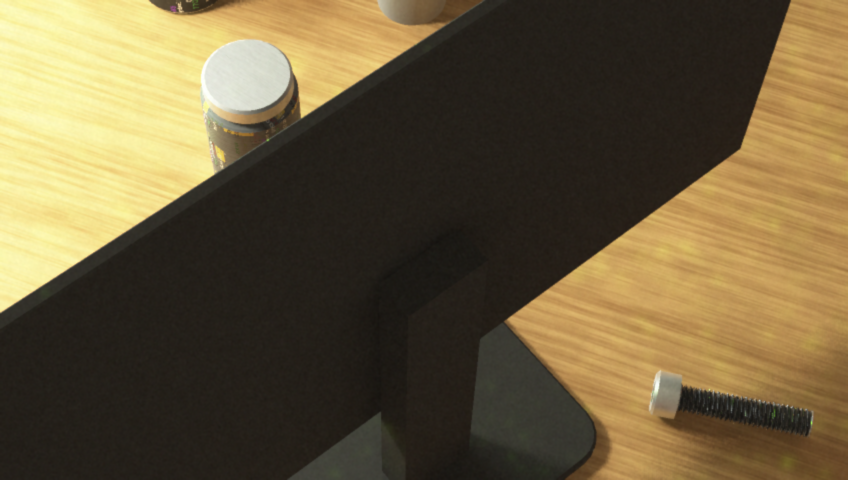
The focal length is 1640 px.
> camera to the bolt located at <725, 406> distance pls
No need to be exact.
1121 mm.
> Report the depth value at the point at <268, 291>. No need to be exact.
791 mm.
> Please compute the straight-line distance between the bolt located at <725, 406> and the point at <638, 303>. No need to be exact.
105 mm.
